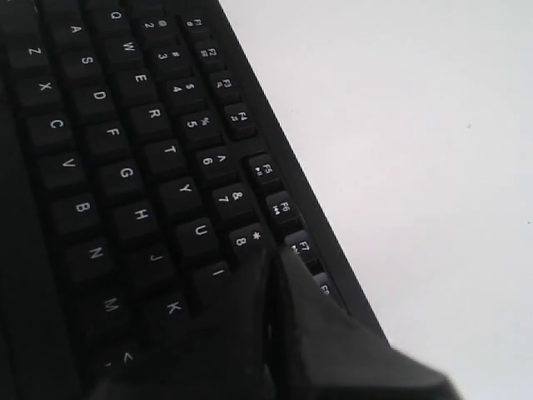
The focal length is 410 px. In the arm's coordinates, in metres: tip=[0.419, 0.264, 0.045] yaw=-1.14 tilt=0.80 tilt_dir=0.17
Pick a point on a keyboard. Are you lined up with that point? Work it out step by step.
Keyboard: at (151, 170)
Where the gripper would land, going straight down: (242, 311)
Gap right in the image: about -0.039 m
Gap up in the image: about 0.053 m
Image right, in the arm's axes = (cos(yaw), sin(yaw)) = (cos(-1.14), sin(-1.14)) = (0.418, -0.909)
Image up, in the arm's axes = (-sin(yaw), cos(yaw)) = (0.909, 0.418)
Move = gap right * image right + gap up * image up = -0.039 * (0.418, -0.909) + 0.053 * (0.909, 0.418) = (0.032, 0.058) m
Target = tip + move = (0.419, 0.264) + (0.032, 0.058) = (0.451, 0.322) m
Distance to move = sqrt(0.032^2 + 0.058^2) = 0.066 m
Lined up (within 0.02 m)? 0.066 >= 0.02, so no
